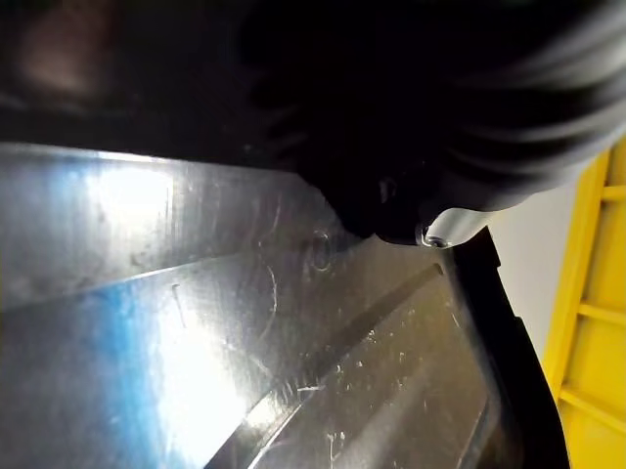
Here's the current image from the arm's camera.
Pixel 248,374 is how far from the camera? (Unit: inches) Close to 2.9 inches.
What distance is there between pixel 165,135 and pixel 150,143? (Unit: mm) Around 4 millimeters, point to point.
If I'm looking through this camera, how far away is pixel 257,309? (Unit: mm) Roughly 77 millimeters from the viewpoint.
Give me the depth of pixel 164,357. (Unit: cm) 6.1 centimeters.
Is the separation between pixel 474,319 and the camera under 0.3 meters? yep
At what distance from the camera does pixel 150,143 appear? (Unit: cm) It's about 6.2 centimeters away.
